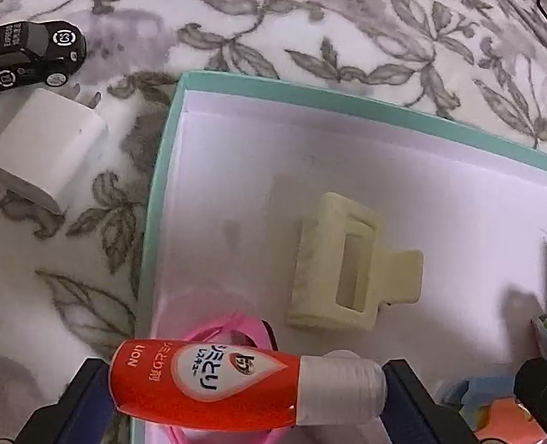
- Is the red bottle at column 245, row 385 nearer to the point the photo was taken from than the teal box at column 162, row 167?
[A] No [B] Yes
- B
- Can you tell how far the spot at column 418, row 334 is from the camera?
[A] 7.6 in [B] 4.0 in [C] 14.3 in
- A
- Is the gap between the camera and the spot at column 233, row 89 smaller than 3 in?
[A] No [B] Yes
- A
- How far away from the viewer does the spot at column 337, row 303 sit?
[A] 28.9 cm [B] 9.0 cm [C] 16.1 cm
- C
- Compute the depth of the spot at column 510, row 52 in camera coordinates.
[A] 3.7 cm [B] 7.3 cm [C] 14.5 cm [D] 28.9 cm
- D
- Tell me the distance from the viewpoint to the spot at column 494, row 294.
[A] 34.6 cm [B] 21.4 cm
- B
